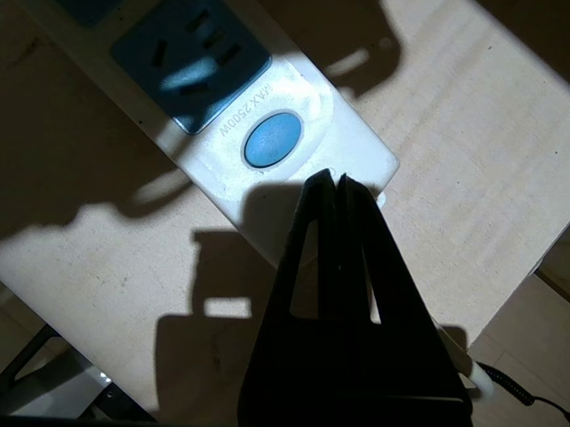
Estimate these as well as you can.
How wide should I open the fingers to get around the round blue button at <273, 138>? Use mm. The round blue button at <273, 138>: about 14 mm.
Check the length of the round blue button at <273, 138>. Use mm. close to 23 mm
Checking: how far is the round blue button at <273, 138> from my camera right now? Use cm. The depth is 14.0 cm.
